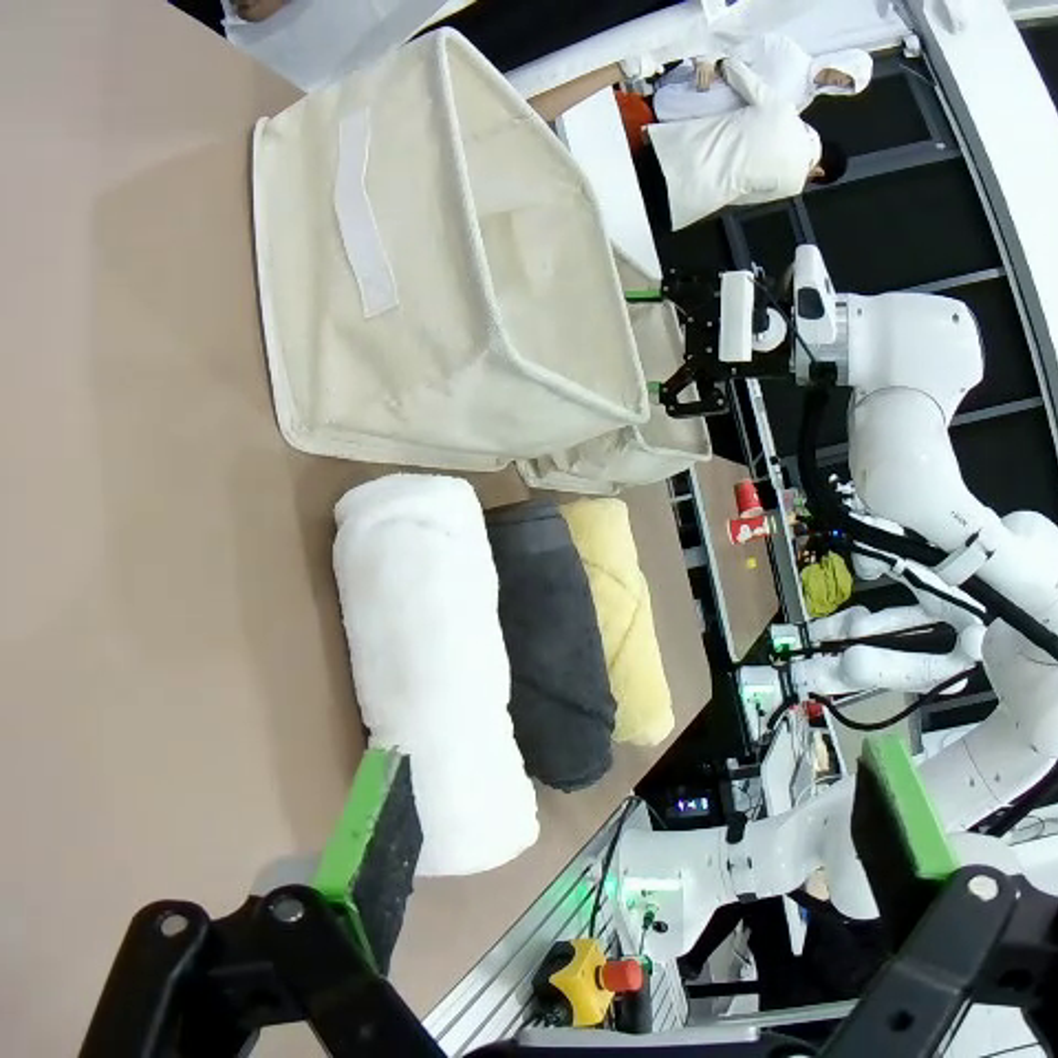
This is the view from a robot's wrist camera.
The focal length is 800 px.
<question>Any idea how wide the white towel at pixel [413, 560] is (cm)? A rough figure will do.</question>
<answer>From the image, the width of the white towel at pixel [413, 560] is estimated at 8 centimetres.</answer>
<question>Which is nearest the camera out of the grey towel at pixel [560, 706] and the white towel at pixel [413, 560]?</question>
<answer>For the grey towel at pixel [560, 706] versus the white towel at pixel [413, 560], closer to the camera is the white towel.</answer>
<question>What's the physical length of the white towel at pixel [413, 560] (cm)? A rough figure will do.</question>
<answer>The longest visible dimension of the white towel at pixel [413, 560] is 21 centimetres.</answer>
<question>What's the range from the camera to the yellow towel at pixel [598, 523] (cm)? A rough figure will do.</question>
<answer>Seen from the camera, the yellow towel at pixel [598, 523] lies at a depth of 70 centimetres.</answer>
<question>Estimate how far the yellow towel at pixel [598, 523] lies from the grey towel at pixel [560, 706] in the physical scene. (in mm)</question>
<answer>Between the grey towel at pixel [560, 706] and the yellow towel at pixel [598, 523], the distance is 210 millimetres.</answer>
